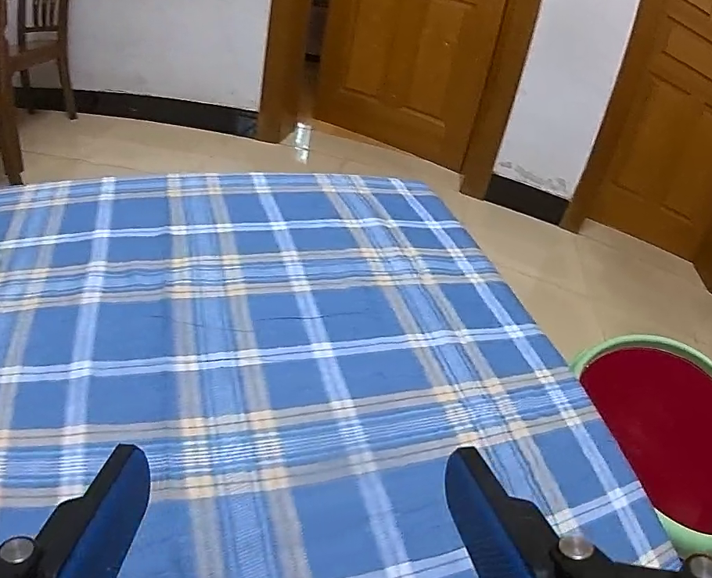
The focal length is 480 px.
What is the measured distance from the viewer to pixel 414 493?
234 millimetres

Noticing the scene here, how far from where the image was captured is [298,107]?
211.1 centimetres

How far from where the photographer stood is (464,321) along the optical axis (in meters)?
0.35

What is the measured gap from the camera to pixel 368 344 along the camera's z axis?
1.038 ft

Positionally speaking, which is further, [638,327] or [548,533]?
[638,327]

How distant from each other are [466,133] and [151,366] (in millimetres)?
1949

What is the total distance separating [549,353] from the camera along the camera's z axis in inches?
13.58

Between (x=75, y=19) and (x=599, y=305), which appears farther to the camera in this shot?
(x=75, y=19)

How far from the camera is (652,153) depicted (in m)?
1.81

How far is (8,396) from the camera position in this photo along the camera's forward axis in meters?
0.22

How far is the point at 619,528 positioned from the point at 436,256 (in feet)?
0.88

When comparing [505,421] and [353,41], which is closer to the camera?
[505,421]

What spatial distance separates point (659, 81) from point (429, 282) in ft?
6.46

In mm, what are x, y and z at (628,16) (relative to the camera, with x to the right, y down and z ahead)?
(1023, -1008, 1350)

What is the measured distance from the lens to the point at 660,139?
1.77m

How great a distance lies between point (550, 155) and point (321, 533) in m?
1.86

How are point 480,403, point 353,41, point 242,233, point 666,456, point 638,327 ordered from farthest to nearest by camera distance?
point 353,41 → point 638,327 → point 666,456 → point 242,233 → point 480,403

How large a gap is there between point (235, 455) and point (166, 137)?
1.96 meters

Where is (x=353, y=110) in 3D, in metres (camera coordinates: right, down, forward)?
(0.001, -0.839, 2.162)

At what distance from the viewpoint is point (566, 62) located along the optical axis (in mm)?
1525

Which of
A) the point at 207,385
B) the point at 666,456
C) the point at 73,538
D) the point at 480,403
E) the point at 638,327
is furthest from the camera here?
the point at 638,327

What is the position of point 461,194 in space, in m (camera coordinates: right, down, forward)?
(0.431, -0.386, 1.909)

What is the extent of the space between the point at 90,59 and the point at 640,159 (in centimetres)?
255.3
